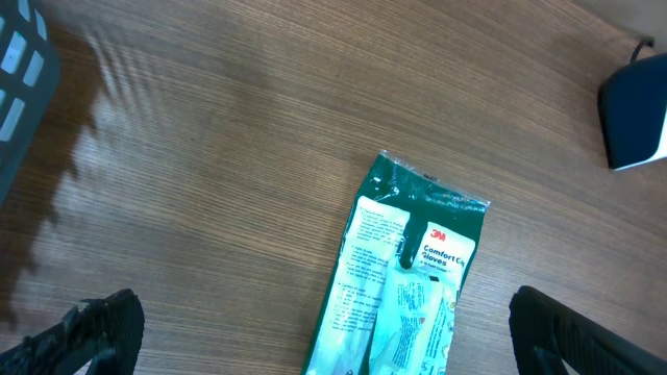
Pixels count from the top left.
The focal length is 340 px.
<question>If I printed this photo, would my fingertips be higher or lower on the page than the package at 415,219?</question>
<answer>Lower.</answer>
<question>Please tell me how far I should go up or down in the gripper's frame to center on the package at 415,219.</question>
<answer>Down: 9.2 centimeters.</answer>
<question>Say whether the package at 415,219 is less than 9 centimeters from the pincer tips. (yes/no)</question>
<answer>No.</answer>
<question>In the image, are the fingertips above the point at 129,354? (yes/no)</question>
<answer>Yes.</answer>
